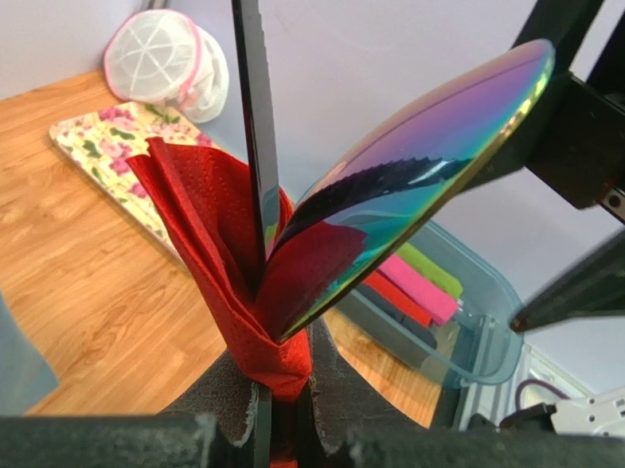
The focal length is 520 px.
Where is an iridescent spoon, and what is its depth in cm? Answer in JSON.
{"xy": [419, 157], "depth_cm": 8.4}
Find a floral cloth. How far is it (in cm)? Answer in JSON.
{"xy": [100, 138], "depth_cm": 71.7}
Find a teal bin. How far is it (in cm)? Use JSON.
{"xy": [436, 360], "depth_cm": 66.2}
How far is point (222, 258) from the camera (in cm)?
9.5
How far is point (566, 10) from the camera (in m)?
0.20
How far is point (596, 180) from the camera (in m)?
0.23
